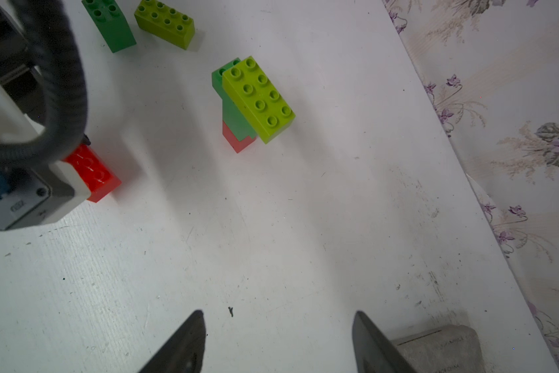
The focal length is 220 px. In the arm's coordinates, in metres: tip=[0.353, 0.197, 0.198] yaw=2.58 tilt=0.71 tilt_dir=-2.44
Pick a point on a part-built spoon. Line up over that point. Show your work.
Part-built spoon: at (256, 100)
Going straight down, the gripper lands at: (235, 274)
Offset right in the picture ≈ 0.000 m
Offset up in the picture ≈ 0.142 m
Picture right, in the arm's axes = (cos(yaw), sin(yaw)) = (cos(2.58), sin(2.58)) = (-0.846, 0.533)
Picture up, in the arm's axes = (-sin(yaw), cos(yaw)) = (-0.533, -0.846)
Move = offset right · picture right + offset up · picture up = 0.000 · (-0.846, 0.533) + 0.142 · (-0.533, -0.846) = (-0.076, -0.120) m
Target = tip + move = (0.353, 0.197) + (-0.076, -0.120) = (0.277, 0.077) m
Length of the move = √((-0.076)² + (-0.120)²) = 0.142 m
Lined up before moving (within 0.02 m)? 0.142 ≥ 0.02, so no
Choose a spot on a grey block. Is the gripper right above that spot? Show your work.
Grey block: at (441, 357)
Going straight down, the gripper lands at: (235, 274)
Offset right in the picture ≈ 0.263 m
Offset up in the picture ≈ -0.098 m
Picture right, in the arm's axes = (cos(yaw), sin(yaw)) = (cos(2.58), sin(2.58)) = (-0.846, 0.533)
Picture up, in the arm's axes = (-sin(yaw), cos(yaw)) = (-0.533, -0.846)
Move = offset right · picture right + offset up · picture up = 0.263 · (-0.846, 0.533) + (-0.098) · (-0.533, -0.846) = (-0.170, 0.223) m
Target = tip + move = (0.353, 0.197) + (-0.170, 0.223) = (0.183, 0.420) m
Length of the move = √((-0.170)² + 0.223²) = 0.280 m
Lined up (within 0.02 m)? 0.280 ≥ 0.02, so no
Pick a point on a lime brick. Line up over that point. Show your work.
Lime brick: at (164, 21)
Going straight down, the gripper lands at: (235, 274)
Offset right in the picture ≈ -0.105 m
Offset up in the picture ≈ 0.293 m
Picture right, in the arm's axes = (cos(yaw), sin(yaw)) = (cos(2.58), sin(2.58)) = (-0.846, 0.533)
Picture up, in the arm's axes = (-sin(yaw), cos(yaw)) = (-0.533, -0.846)
Move = offset right · picture right + offset up · picture up = -0.105 · (-0.846, 0.533) + 0.293 · (-0.533, -0.846) = (-0.067, -0.304) m
Target = tip + move = (0.353, 0.197) + (-0.067, -0.304) = (0.286, -0.107) m
Length of the move = √((-0.067)² + (-0.304)²) = 0.311 m
Lined up before moving (within 0.02 m)? 0.311 ≥ 0.02, so no
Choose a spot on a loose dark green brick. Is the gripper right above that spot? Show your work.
Loose dark green brick: at (110, 25)
Going straight down, the gripper lands at: (235, 274)
Offset right in the picture ≈ -0.157 m
Offset up in the picture ≈ 0.261 m
Picture right, in the arm's axes = (cos(yaw), sin(yaw)) = (cos(2.58), sin(2.58)) = (-0.846, 0.533)
Picture up, in the arm's axes = (-sin(yaw), cos(yaw)) = (-0.533, -0.846)
Move = offset right · picture right + offset up · picture up = -0.157 · (-0.846, 0.533) + 0.261 · (-0.533, -0.846) = (-0.006, -0.304) m
Target = tip + move = (0.353, 0.197) + (-0.006, -0.304) = (0.347, -0.107) m
Length of the move = √((-0.006)² + (-0.304)²) = 0.304 m
Lined up (within 0.02 m)? 0.304 ≥ 0.02, so no
